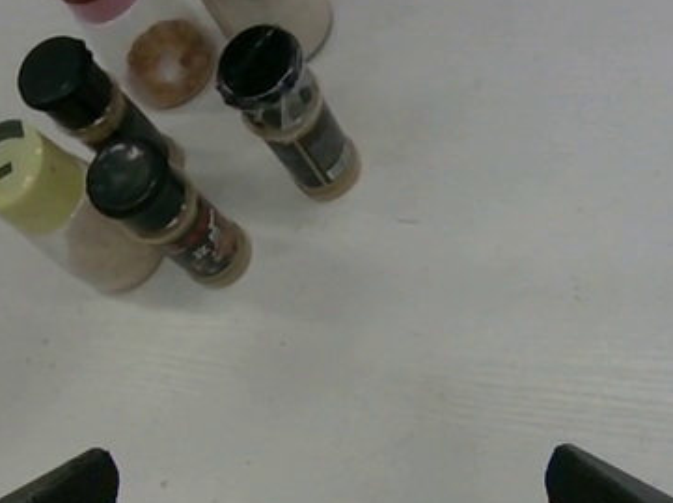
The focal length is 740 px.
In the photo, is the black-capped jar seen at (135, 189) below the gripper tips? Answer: no
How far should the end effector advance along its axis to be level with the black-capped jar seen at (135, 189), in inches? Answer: 7.1
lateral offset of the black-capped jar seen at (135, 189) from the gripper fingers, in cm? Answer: 8.8 left
